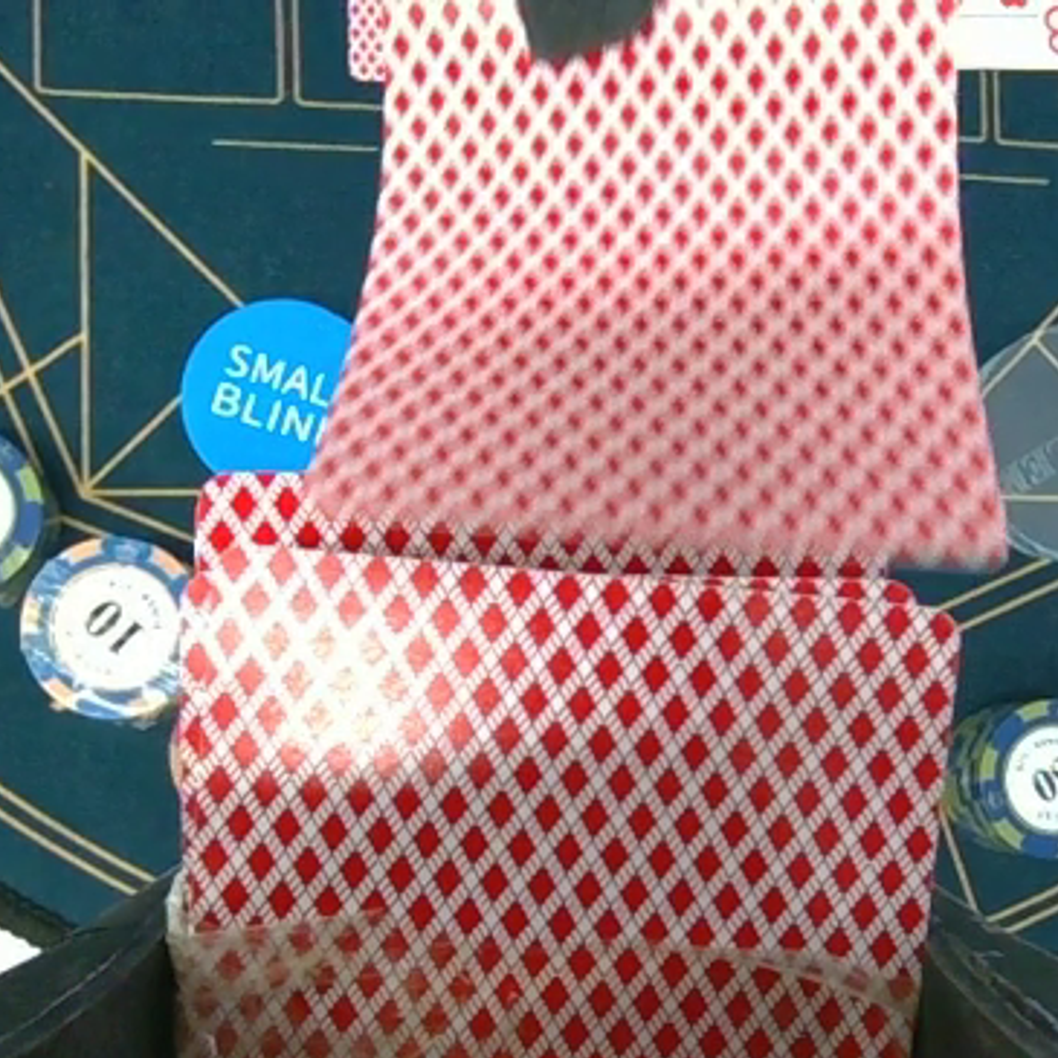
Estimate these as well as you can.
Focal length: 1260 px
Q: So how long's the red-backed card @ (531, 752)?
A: Around 2.6 in, longest side.
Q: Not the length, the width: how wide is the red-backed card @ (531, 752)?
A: 1.2 in
